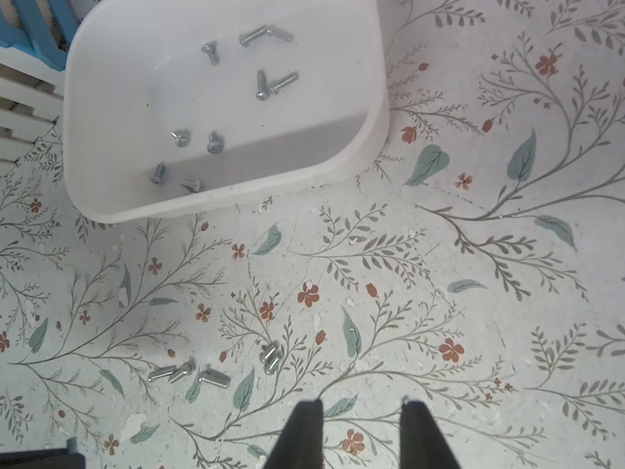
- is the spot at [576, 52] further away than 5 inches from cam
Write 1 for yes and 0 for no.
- 1
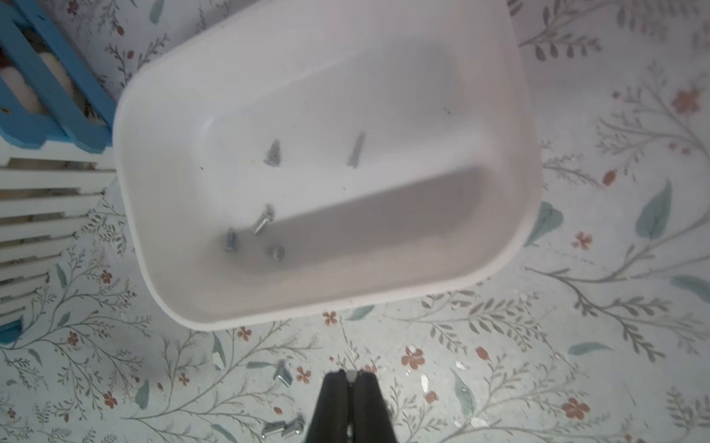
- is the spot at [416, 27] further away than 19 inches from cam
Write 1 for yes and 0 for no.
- 0
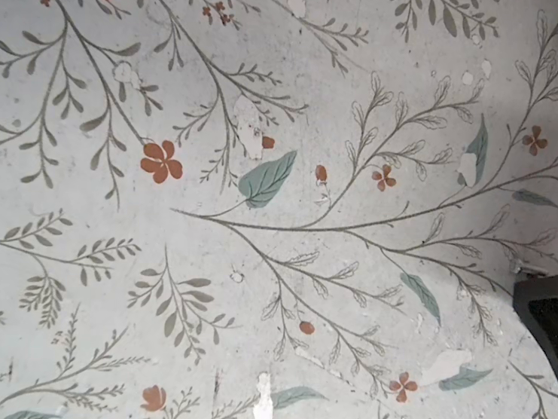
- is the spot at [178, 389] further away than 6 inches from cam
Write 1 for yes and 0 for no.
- 1
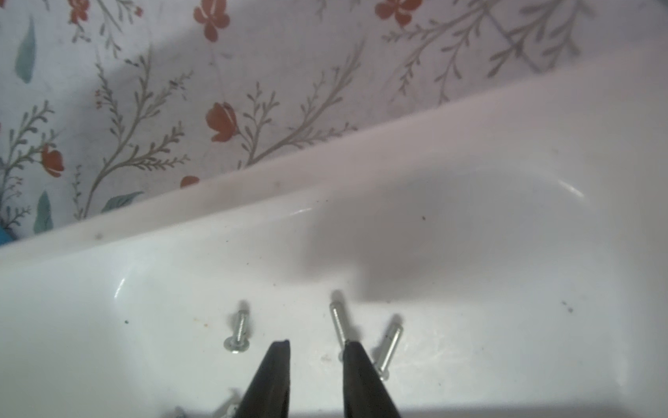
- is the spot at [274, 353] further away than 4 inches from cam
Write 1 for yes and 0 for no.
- 0
